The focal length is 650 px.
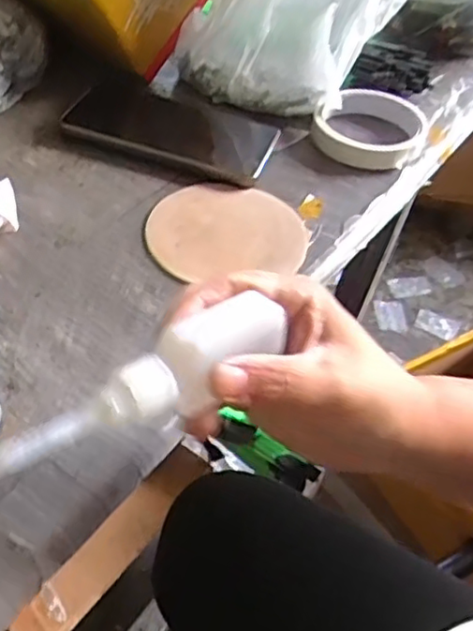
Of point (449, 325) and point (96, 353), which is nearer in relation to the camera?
point (96, 353)

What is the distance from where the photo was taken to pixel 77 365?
0.35 m

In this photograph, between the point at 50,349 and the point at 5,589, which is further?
the point at 50,349

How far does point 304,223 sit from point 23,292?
198 mm

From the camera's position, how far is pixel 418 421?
0.29 meters

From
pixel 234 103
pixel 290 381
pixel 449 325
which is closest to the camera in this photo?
pixel 290 381

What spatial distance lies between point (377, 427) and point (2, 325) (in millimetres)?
219

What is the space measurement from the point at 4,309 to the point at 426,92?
410mm

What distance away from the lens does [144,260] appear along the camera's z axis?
0.41 m

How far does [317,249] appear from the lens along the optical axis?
443 millimetres

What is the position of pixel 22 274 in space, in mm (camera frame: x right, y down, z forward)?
(-136, -26, 396)

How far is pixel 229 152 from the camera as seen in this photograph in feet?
1.98

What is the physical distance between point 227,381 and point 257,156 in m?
0.46

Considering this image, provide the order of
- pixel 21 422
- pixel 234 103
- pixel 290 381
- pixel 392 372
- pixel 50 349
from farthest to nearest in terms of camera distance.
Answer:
pixel 234 103 > pixel 50 349 > pixel 21 422 > pixel 392 372 > pixel 290 381

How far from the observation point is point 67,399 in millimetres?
339

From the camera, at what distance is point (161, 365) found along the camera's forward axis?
9.20 inches

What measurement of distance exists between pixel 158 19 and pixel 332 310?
13.44 inches

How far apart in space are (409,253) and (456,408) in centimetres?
128.3

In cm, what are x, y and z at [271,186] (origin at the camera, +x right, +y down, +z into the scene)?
(2.4, -9.4, 47.8)

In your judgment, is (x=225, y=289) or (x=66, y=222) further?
(x=66, y=222)

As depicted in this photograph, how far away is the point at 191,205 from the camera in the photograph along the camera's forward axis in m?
0.45

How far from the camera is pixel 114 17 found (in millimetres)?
482

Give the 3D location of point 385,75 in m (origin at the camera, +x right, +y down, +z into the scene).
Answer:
(0.123, -0.202, 0.564)
